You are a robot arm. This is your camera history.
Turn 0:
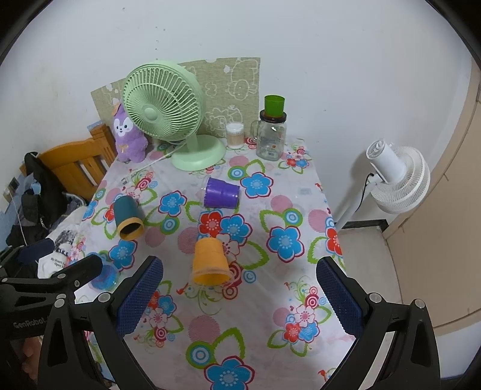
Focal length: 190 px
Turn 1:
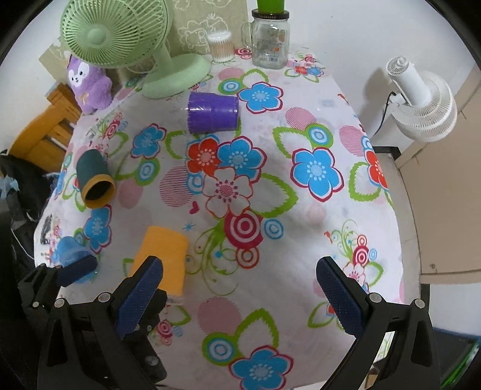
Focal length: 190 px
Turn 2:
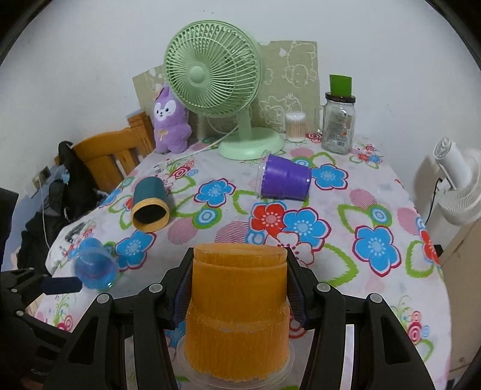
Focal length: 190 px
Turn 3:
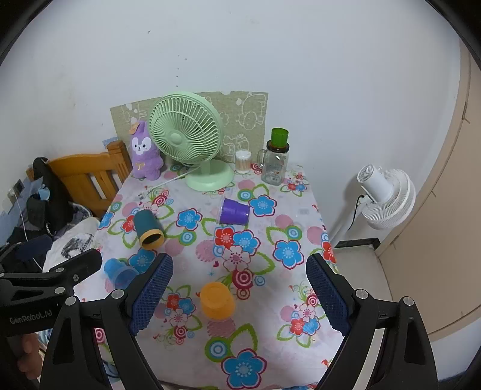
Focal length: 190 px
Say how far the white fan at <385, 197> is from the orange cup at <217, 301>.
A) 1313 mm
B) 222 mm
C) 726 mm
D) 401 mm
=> C
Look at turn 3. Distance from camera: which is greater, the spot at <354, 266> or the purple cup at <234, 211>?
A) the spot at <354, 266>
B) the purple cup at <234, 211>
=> A
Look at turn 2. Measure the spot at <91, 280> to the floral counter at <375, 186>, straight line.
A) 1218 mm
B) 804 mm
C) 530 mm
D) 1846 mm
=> C
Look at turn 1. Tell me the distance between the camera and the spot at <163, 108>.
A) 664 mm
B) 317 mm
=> B
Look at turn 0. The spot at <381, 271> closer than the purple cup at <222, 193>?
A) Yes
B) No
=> B
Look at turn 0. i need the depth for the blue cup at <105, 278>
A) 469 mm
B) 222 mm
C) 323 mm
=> C
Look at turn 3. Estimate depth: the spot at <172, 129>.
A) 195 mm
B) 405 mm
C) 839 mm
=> B
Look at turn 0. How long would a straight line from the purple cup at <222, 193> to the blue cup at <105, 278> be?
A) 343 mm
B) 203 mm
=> A
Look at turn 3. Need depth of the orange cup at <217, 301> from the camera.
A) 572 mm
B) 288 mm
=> B
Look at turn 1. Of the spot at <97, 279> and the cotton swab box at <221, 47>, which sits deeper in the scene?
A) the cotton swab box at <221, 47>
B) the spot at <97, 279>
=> A
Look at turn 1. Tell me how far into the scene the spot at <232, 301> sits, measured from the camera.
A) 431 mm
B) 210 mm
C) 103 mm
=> B
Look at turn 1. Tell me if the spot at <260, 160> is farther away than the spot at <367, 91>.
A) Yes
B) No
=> B
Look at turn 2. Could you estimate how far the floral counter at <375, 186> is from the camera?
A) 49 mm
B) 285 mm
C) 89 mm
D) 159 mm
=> B
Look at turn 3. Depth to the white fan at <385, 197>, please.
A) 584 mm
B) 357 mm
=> A
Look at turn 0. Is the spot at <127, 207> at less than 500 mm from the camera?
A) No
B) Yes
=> B
